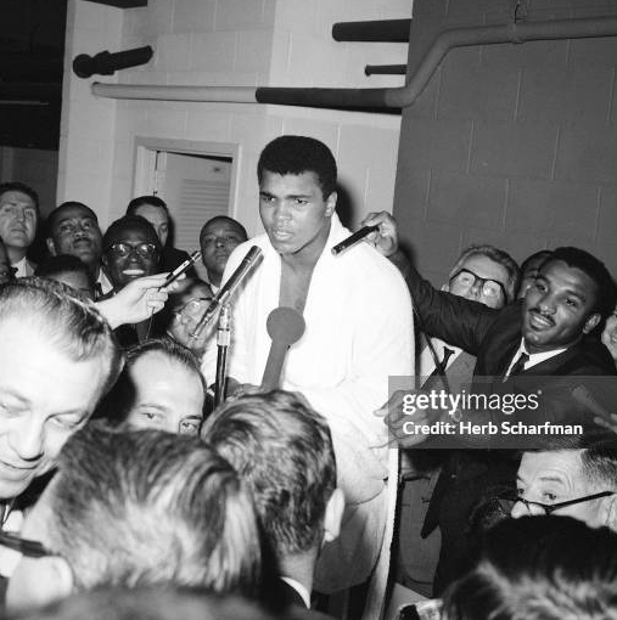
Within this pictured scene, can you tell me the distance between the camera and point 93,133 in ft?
20.5

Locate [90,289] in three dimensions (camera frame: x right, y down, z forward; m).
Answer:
(-0.94, -0.09, 3.50)

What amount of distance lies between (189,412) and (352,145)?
3.65 meters

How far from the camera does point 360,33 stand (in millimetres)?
5062

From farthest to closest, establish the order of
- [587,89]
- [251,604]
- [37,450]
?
[587,89] > [37,450] > [251,604]

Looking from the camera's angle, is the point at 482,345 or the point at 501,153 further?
the point at 501,153

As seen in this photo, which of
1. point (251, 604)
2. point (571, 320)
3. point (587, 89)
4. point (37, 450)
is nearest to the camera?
point (251, 604)

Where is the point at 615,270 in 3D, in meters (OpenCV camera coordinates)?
(1.33, -0.17, 3.49)

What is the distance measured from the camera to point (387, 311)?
2.48m

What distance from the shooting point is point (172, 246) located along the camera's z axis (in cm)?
611

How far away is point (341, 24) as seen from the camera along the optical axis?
17.0 ft

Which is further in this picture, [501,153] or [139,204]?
[139,204]

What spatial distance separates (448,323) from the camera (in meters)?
3.20

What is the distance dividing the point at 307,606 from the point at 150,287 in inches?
46.6

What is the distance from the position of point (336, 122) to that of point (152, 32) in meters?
1.70

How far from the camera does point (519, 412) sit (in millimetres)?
2621

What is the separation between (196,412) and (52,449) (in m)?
0.73

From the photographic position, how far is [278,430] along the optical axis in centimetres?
130

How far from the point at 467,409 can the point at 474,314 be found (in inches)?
23.4

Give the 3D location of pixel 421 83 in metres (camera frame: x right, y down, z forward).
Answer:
(0.60, -1.20, 4.22)

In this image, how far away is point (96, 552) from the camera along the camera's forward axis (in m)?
0.79

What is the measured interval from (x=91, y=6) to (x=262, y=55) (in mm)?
1797
